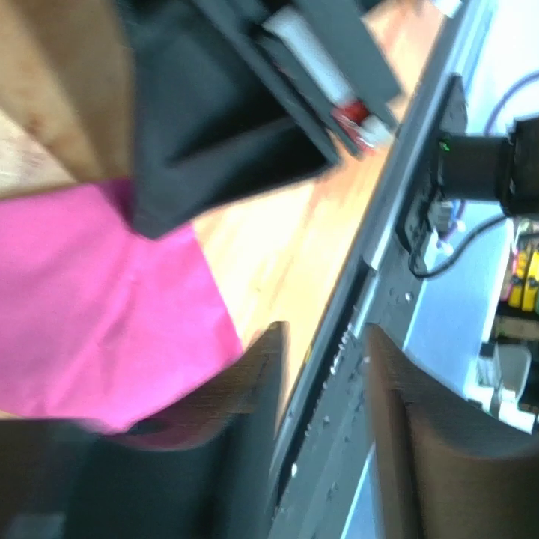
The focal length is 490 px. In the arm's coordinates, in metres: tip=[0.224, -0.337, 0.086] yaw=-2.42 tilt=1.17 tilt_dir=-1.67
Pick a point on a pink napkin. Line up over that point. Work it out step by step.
Pink napkin: pixel (49, 315)
Going straight down, the gripper lands at: (144, 299)
Gap right in the picture ≈ -0.038 m
Gap up in the picture ≈ 0.003 m
Picture right, in the arm's axes = (cos(yaw), sin(yaw)) = (cos(-2.42), sin(-2.42)) = (-0.751, -0.661)
Picture up, in the arm's axes = (-sin(yaw), cos(yaw)) = (0.661, -0.751)
Move = gap right × picture right + gap up × picture up = -0.038 × (-0.751, -0.661) + 0.003 × (0.661, -0.751) = (0.031, 0.023) m
New position = tip + move = (0.224, -0.337) + (0.031, 0.023) = (0.255, -0.314) m
Distance to move = √(0.031² + 0.023²) = 0.039 m
Already lined up (within 0.02 m)? 0.039 ≥ 0.02, so no
